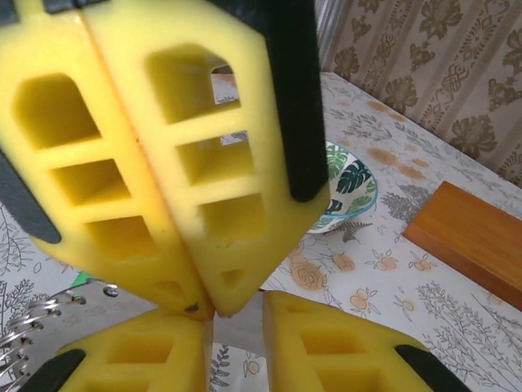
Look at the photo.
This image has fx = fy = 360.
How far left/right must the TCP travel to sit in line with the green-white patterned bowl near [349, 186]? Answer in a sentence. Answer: Lining my fingers up with the green-white patterned bowl near [349, 186] takes a sideways move of 4.3 in right.
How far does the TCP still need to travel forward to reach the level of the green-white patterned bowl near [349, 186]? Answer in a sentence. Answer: Along the gripper's pointing direction, the green-white patterned bowl near [349, 186] lies ahead of the fingertips by 9.0 in.
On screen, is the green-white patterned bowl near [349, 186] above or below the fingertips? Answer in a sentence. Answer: The green-white patterned bowl near [349, 186] appears above the fingertips in the image.
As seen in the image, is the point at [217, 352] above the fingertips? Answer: No.
